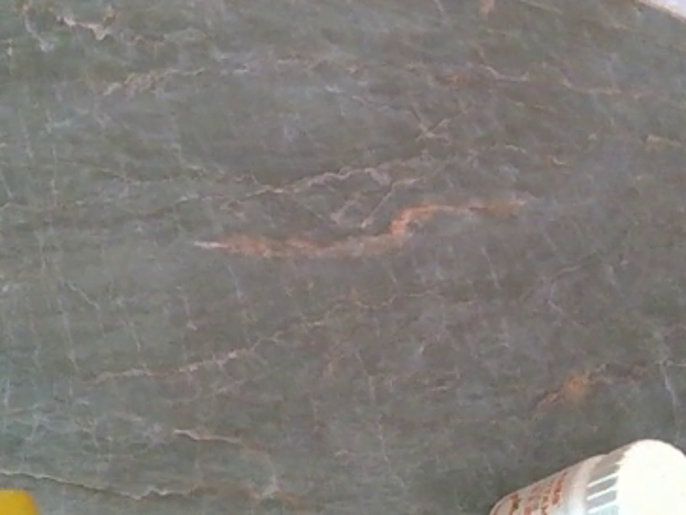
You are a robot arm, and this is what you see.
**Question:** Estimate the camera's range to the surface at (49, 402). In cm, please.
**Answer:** 25.8

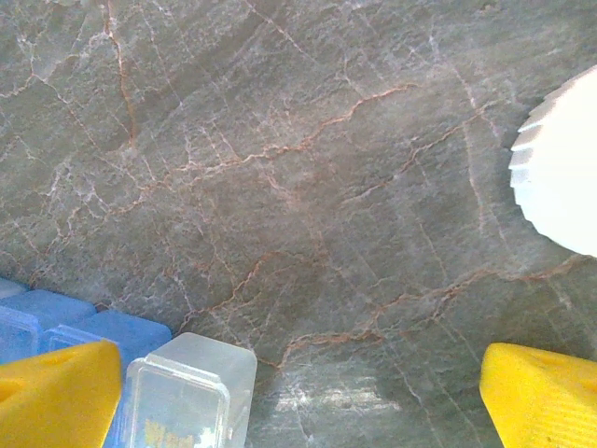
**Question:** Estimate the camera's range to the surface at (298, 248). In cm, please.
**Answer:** 10.1

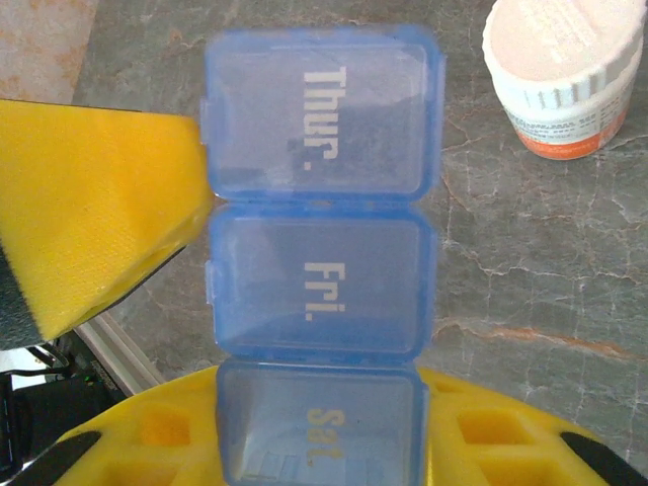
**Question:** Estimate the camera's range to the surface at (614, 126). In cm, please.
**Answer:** 15.6

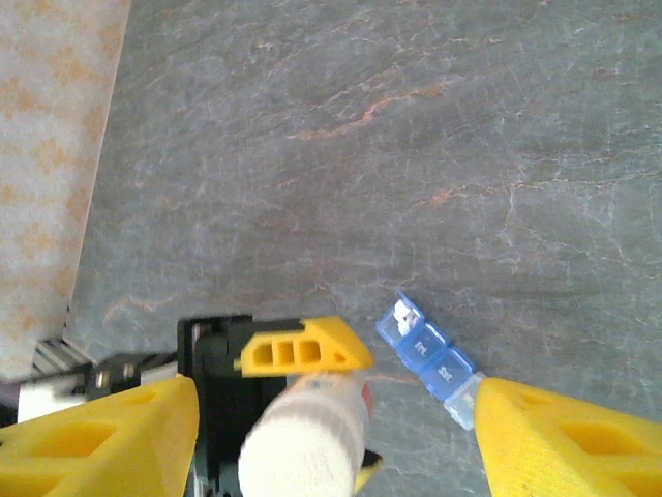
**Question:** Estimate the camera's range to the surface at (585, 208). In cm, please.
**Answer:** 30.7

